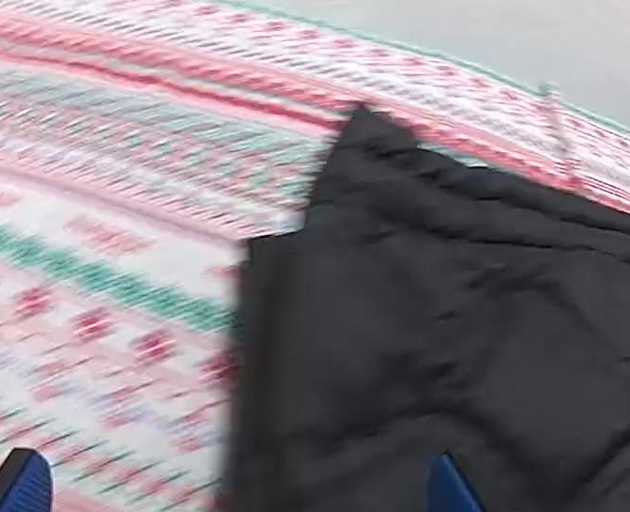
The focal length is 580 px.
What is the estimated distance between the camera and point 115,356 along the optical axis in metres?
0.218

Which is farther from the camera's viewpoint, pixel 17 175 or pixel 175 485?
pixel 17 175

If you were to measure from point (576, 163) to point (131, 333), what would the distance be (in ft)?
1.114

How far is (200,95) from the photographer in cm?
34.0

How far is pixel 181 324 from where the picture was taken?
23.6 centimetres

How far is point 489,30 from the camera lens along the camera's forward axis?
551mm

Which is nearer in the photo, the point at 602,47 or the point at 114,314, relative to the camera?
the point at 114,314

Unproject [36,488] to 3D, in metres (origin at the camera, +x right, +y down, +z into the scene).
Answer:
(-0.052, 0.044, 0.094)

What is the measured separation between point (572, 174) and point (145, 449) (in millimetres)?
341

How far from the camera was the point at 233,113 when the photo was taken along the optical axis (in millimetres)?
335

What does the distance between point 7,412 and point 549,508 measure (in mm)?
208

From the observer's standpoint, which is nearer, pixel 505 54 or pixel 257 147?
pixel 257 147

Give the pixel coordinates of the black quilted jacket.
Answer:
(523, 356)

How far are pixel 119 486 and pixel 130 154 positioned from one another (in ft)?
0.574

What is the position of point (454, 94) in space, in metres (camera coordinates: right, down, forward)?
(0.108, -0.123, 0.422)

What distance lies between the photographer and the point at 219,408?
0.713 feet

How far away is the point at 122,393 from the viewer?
209 millimetres

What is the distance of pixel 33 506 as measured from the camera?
0.091 meters
